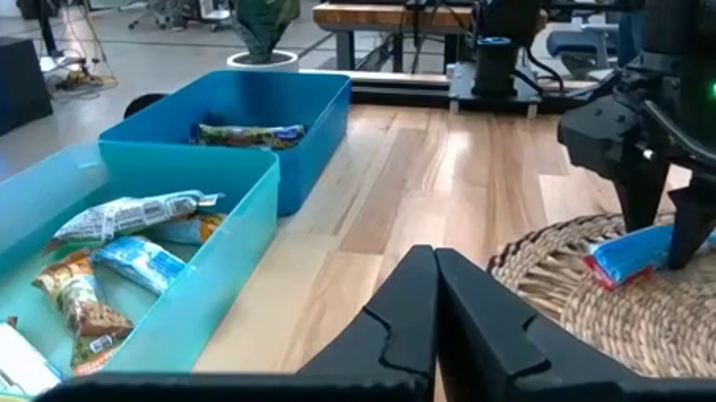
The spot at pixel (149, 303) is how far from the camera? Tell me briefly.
The spot at pixel (149, 303) sits about 357mm away.
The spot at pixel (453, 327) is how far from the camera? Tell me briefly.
The spot at pixel (453, 327) sits about 83mm away.
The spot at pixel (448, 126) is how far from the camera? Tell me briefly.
The spot at pixel (448, 126) sits about 668mm away.
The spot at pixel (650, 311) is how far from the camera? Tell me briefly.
The spot at pixel (650, 311) sits about 321mm away.
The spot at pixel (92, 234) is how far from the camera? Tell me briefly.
The spot at pixel (92, 234) sits about 397mm away.
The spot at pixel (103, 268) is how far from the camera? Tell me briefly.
The spot at pixel (103, 268) sits about 389mm away.
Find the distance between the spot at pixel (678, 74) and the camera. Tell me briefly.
Roughly 304mm.
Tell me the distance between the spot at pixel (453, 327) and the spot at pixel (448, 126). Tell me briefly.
Straight line: 606mm.
